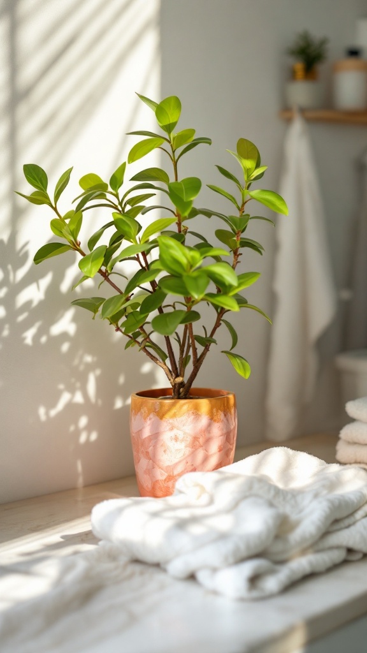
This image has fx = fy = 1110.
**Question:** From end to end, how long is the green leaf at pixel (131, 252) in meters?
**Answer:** 0.06 m

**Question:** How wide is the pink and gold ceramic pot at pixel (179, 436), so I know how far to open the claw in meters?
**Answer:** 0.11 m

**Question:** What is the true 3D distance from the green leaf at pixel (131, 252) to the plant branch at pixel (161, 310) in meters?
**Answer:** 0.14 m

